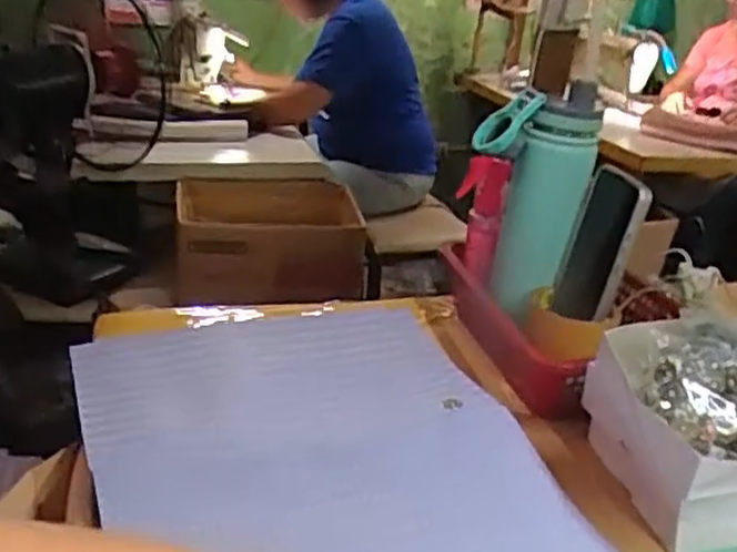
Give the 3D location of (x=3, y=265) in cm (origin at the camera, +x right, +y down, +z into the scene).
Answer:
(-65.4, -1.9, 141.6)

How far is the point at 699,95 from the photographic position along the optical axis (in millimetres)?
2213

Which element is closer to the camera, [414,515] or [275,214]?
[414,515]

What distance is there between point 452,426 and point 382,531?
0.103 meters

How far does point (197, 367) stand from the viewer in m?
0.680

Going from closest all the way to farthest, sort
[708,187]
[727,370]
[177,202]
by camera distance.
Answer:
[727,370]
[177,202]
[708,187]

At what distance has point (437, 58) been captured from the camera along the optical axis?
239.1 cm

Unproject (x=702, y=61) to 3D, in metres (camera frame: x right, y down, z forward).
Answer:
(0.948, -0.610, 2.244)

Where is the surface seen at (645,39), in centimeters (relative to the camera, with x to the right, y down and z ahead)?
(70.7, -60.5, 201.6)

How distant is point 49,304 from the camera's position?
1.335m

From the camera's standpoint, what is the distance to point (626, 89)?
2.137 meters

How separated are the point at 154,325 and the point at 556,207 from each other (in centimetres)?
40.0

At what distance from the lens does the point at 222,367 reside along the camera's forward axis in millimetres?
679

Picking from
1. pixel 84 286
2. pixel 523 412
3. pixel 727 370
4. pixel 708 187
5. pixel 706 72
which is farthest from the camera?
pixel 706 72

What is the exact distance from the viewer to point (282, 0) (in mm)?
1880

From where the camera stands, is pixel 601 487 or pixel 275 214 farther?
pixel 275 214

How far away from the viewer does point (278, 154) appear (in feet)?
4.970

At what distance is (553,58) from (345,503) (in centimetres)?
49.1

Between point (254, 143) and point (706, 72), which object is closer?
point (254, 143)

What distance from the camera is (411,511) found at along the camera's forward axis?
567 millimetres

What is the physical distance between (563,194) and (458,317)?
0.541 ft

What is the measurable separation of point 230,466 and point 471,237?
343mm

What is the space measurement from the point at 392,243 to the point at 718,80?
103.6cm
